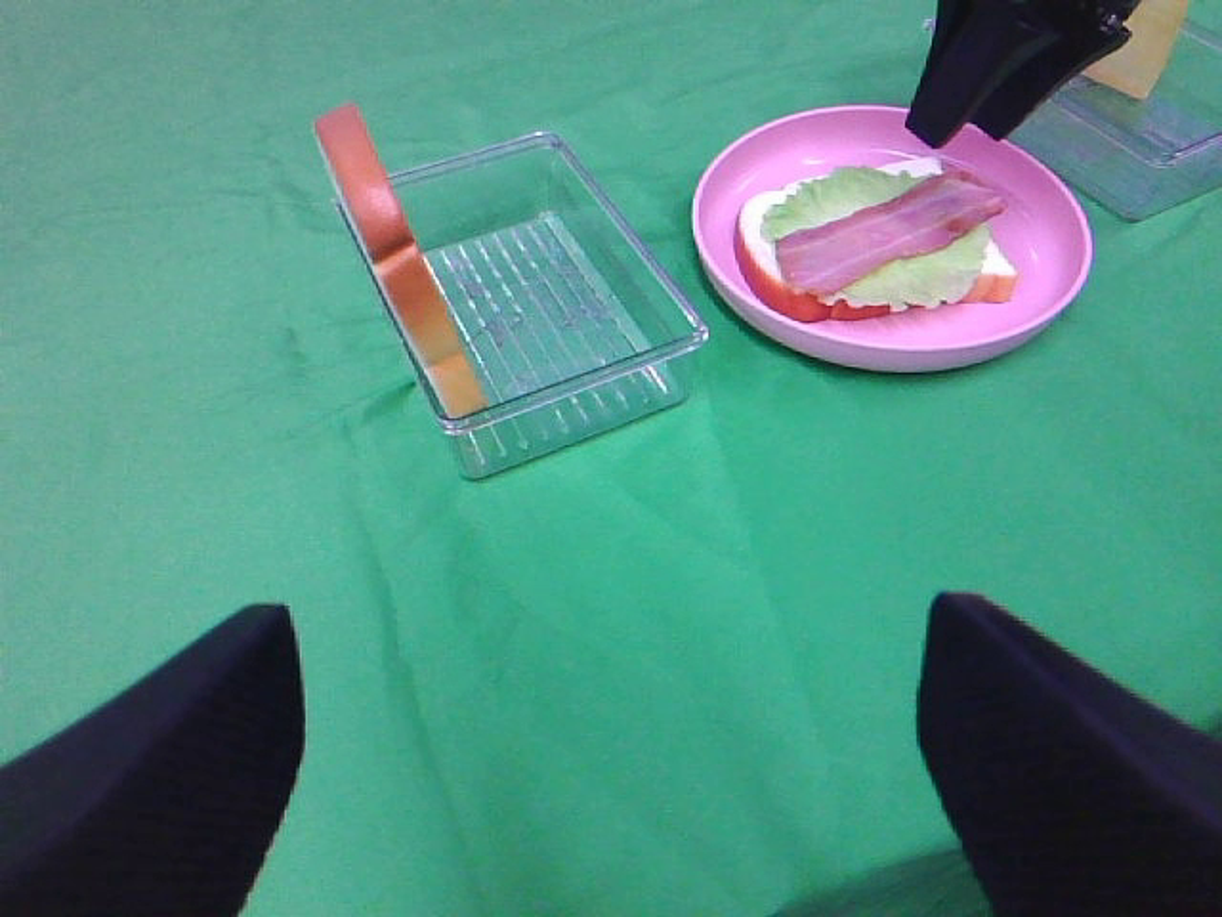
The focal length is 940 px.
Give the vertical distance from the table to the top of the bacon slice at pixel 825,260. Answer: 41 millimeters
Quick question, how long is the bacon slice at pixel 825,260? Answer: 128 millimeters
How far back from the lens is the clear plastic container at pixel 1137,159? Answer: 540 millimeters
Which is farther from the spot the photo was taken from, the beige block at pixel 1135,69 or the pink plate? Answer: The beige block
